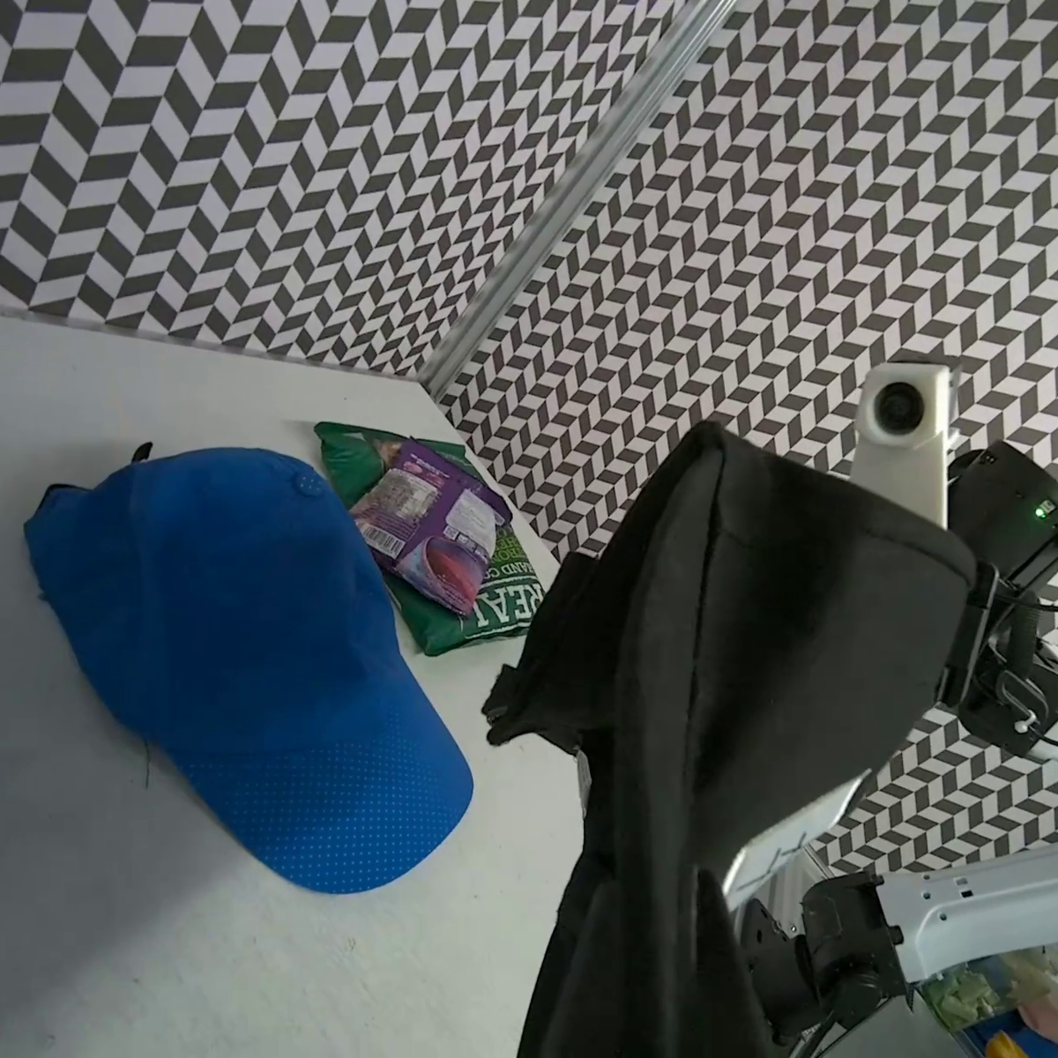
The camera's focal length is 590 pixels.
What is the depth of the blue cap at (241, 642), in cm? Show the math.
Physical span ~ 26.6 cm
Opposite edges: (144, 461), (374, 888)
Apparent span = sqrt((374 - 144)**2 + (888 - 461)**2) = 485 px
Distance from the camera = focal length * physical span / apparent span = 590 * 26.6 / 485 = 32.4 cm
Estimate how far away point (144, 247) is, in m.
0.460
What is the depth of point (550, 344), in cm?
79.6
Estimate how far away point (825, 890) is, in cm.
52.4
